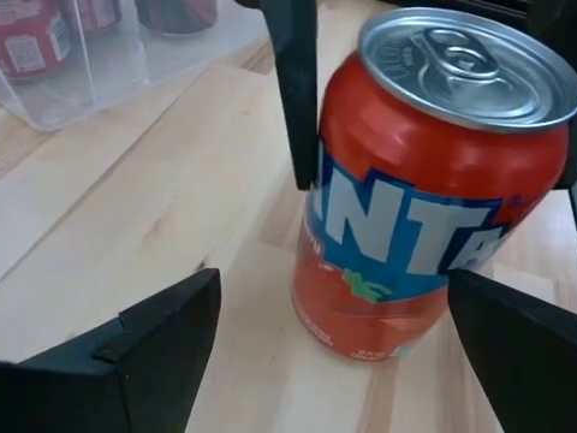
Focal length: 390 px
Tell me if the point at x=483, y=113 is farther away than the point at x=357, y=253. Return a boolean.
False
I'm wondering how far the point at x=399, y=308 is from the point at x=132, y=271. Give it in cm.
12.4 cm.
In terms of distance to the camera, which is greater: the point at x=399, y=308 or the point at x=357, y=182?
The point at x=399, y=308.
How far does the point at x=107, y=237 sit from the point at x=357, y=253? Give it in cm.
13.7 cm.
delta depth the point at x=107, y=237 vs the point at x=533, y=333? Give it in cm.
12.3 cm.
